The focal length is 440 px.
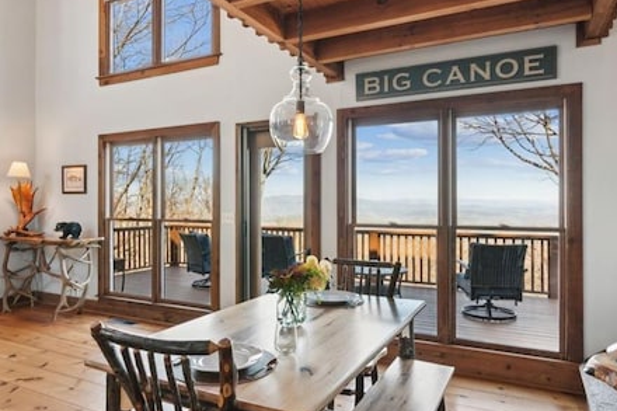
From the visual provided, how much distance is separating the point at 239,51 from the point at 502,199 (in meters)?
2.92

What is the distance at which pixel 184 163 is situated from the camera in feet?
16.4

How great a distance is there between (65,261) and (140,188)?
1.39 m

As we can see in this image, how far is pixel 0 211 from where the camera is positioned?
18.3 feet

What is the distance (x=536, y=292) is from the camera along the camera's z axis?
13.0 ft

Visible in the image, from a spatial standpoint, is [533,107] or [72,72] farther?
[72,72]

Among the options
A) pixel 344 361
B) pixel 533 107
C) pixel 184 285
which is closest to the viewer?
pixel 344 361

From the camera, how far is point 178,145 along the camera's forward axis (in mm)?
5001

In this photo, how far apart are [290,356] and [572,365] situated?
2.53 metres

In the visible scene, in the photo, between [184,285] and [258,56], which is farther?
[184,285]

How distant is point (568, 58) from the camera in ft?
10.4

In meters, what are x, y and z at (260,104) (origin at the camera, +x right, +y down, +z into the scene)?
(-0.49, -1.02, 4.38)

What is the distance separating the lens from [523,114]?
3.40m

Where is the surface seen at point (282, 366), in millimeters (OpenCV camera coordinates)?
(-94, 572, 1560)

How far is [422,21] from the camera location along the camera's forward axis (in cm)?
317

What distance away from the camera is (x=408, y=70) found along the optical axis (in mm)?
3617

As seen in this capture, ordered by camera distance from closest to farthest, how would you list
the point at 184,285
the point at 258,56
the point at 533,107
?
the point at 533,107, the point at 258,56, the point at 184,285

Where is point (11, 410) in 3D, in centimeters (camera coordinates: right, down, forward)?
(-196, 135, 287)

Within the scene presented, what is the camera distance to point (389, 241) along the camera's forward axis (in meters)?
4.13

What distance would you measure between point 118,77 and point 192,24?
1191 millimetres

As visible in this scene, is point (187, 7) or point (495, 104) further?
point (187, 7)

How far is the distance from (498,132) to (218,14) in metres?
3.07

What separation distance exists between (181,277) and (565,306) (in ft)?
12.9
